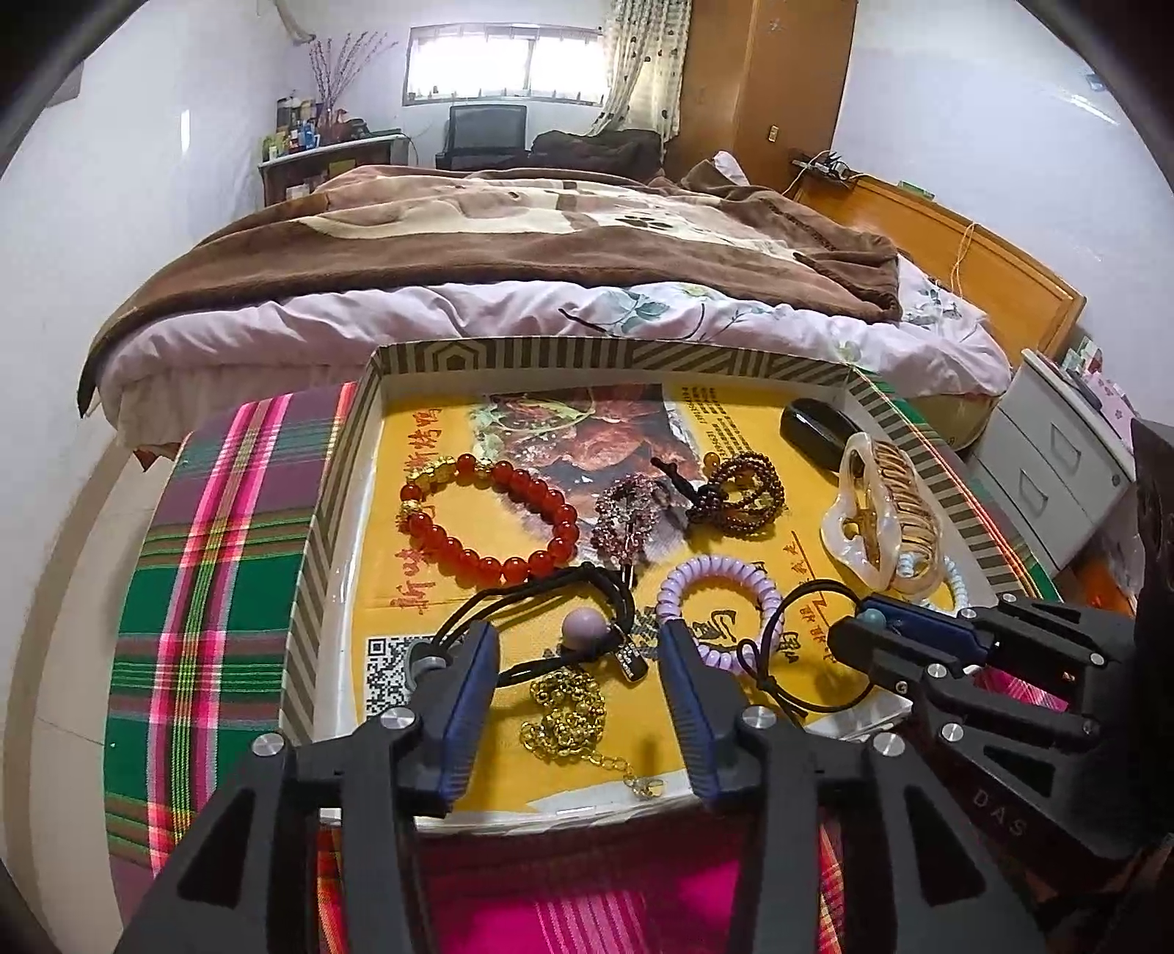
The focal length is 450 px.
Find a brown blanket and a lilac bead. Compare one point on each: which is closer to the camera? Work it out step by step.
Brown blanket: at (381, 227), depth ≈ 61.2 cm
Lilac bead: at (585, 624), depth ≈ 14.5 cm
Comparison: 14.5 < 61.2
Closer to the camera: lilac bead
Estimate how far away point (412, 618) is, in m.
0.154
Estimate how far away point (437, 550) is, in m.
0.171
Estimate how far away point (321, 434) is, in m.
0.220
